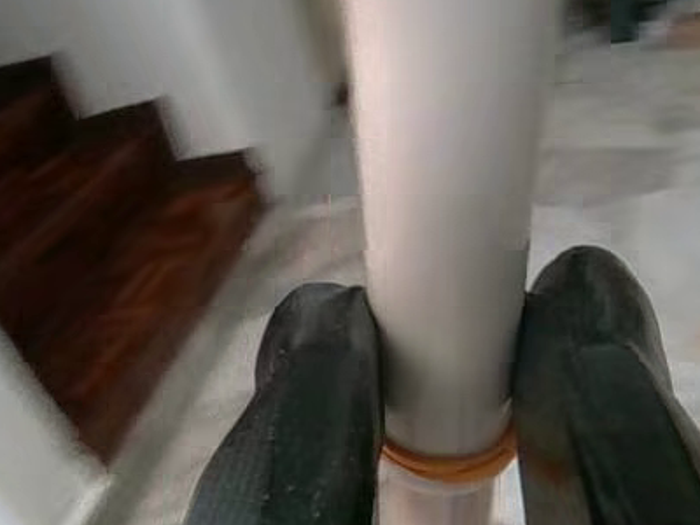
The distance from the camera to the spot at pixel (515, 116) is 7.2 centimeters.
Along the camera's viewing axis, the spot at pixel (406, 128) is 7.1 centimeters out.
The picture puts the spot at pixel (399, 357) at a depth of 9.1 centimeters.
